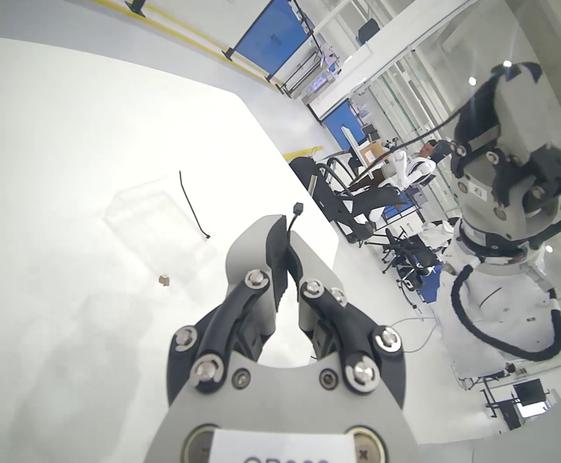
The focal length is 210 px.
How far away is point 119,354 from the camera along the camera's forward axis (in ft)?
0.56

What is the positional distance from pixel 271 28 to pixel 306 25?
2.426 feet

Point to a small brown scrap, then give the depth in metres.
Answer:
[165,279], 0.229 metres

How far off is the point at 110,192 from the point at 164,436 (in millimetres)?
264

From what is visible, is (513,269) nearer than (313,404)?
No

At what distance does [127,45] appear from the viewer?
4.586ft

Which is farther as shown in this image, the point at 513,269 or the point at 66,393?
the point at 513,269

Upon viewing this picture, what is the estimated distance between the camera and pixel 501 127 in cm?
11.5

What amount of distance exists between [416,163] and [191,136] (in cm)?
250.4

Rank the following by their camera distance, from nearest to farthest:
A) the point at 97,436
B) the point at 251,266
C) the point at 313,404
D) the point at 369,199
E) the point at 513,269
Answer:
the point at 313,404 → the point at 251,266 → the point at 97,436 → the point at 513,269 → the point at 369,199

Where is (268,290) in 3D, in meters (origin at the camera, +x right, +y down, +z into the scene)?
(-0.007, 0.024, 0.086)

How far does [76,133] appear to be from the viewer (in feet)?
0.74

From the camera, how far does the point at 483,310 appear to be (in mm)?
225

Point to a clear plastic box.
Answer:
(141, 210)

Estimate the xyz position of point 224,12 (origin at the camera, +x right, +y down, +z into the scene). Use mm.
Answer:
(-691, -2453, 2179)

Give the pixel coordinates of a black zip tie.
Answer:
(297, 208)

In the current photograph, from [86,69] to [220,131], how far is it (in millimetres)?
249

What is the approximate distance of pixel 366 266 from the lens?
3.22 m

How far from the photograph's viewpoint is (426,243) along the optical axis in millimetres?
3575

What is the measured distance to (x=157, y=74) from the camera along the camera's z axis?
39.3 cm
